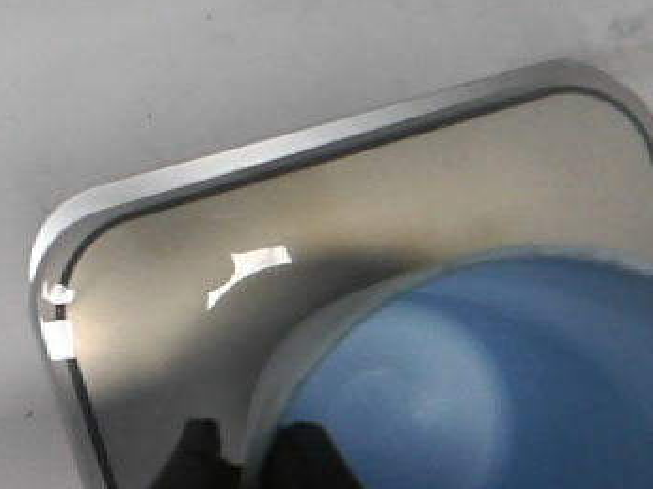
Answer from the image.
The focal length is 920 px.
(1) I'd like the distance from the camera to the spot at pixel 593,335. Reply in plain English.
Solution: About 0.168 m from the camera.
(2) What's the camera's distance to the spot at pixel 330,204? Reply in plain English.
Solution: 0.193 m, roughly.
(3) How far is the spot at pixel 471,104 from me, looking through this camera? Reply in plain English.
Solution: Maybe 0.202 m.
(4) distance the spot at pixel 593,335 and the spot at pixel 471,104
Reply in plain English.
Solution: ~0.059 m
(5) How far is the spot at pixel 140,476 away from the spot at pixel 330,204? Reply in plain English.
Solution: My estimate is 0.068 m.
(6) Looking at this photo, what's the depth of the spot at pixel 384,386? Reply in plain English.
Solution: Roughly 0.194 m from the viewpoint.
